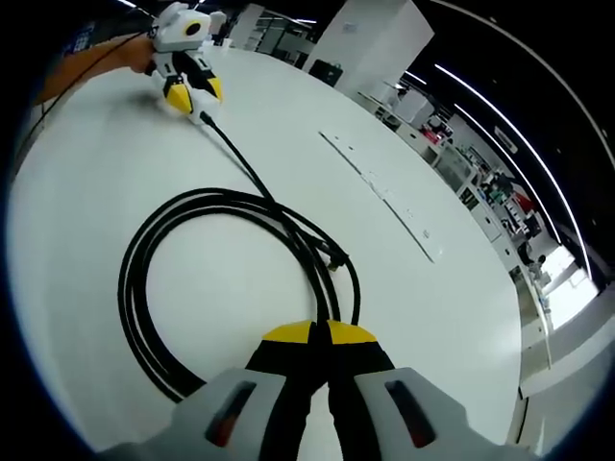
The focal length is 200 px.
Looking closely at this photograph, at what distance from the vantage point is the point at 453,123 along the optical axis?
16.337 ft

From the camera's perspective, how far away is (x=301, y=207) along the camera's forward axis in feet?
0.648

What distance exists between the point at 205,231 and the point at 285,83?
2.218 feet

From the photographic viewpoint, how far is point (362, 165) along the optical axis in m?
0.338

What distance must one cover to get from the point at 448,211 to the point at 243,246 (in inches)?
20.95

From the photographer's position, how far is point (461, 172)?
1.461 metres

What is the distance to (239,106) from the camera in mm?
285

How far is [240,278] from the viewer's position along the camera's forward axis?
127 millimetres

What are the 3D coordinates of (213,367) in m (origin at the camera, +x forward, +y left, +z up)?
(0.084, 0.059, -0.075)

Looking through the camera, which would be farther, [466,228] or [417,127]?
[417,127]

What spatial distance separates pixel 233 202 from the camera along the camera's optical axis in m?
0.156

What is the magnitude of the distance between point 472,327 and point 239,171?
380mm

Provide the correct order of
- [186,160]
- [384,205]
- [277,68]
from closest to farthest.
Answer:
[186,160] → [384,205] → [277,68]

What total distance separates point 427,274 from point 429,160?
6.957 ft

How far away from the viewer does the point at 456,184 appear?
1519 mm

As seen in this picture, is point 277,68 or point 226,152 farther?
point 277,68

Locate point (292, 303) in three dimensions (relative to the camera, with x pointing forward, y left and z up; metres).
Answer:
(0.134, 0.018, -0.048)
